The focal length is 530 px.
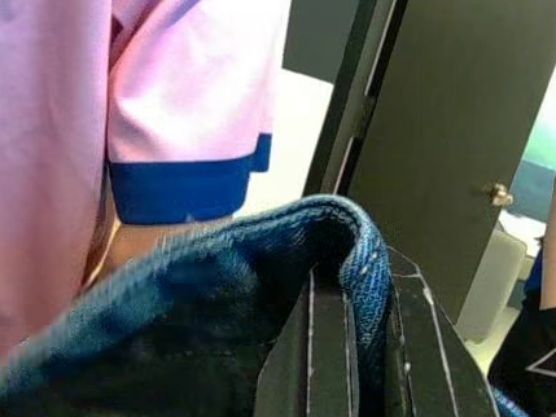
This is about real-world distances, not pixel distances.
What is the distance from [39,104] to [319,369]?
7.72 inches

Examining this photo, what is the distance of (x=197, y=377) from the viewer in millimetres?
104

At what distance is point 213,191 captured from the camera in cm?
26.2

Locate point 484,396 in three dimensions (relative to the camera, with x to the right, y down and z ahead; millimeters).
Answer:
(25, 23, 62)

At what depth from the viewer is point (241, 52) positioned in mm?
251

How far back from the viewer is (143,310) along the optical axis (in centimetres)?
9.1

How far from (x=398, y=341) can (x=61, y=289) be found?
0.785 ft

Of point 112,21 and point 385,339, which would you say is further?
point 112,21

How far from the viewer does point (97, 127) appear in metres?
0.24

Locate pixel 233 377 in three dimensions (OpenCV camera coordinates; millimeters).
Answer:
(-8, 33, 104)

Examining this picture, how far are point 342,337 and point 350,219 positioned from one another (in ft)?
0.06

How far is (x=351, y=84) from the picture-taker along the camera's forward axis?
0.99 meters

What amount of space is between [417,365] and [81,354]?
61mm

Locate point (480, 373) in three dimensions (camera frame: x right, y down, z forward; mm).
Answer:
(26, 21, 65)

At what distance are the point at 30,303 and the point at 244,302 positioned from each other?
213 mm

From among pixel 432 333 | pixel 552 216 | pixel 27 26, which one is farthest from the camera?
pixel 552 216

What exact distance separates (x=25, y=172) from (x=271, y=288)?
181mm

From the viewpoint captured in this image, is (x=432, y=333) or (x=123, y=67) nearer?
(x=432, y=333)

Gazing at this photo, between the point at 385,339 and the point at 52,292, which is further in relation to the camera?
the point at 52,292

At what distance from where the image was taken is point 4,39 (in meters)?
0.20

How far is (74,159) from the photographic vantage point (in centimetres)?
24.0

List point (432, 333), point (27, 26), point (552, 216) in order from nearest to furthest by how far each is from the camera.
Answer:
1. point (432, 333)
2. point (27, 26)
3. point (552, 216)

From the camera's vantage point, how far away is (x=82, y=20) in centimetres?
21.2
